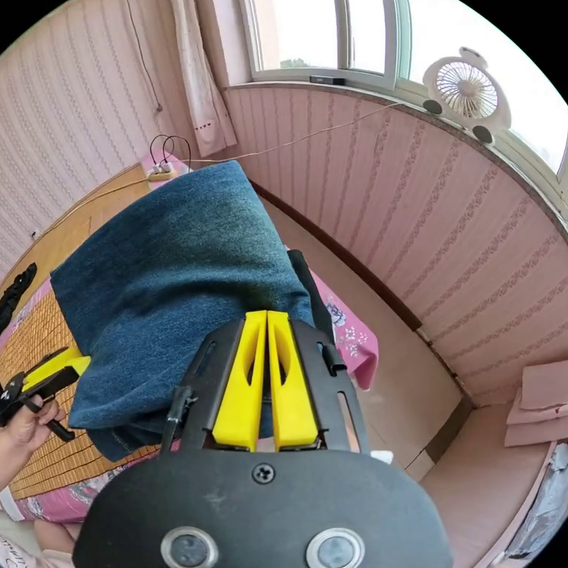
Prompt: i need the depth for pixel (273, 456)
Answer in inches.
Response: 1.7

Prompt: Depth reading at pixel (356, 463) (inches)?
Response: 1.6

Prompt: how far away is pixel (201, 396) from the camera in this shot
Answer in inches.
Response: 2.5

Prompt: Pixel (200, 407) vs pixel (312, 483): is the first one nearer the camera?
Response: Nope.

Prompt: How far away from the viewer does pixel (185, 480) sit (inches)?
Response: 1.3

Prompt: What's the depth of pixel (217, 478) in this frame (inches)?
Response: 1.4

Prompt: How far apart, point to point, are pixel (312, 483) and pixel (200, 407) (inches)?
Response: 1.8

